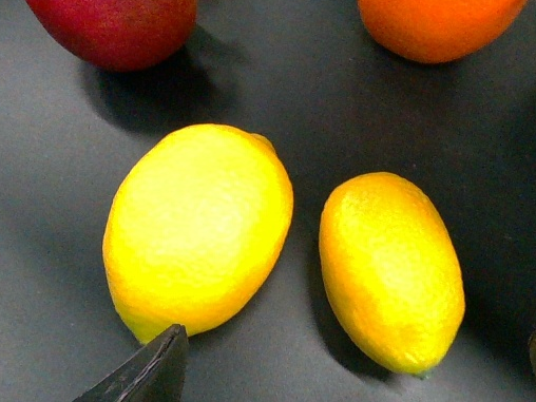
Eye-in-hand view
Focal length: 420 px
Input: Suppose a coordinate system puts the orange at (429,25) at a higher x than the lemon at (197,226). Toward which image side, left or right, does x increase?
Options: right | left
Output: right
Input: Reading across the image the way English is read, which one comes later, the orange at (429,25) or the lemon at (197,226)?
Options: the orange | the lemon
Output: the orange
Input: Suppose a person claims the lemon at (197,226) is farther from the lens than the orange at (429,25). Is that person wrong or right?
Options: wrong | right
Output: wrong
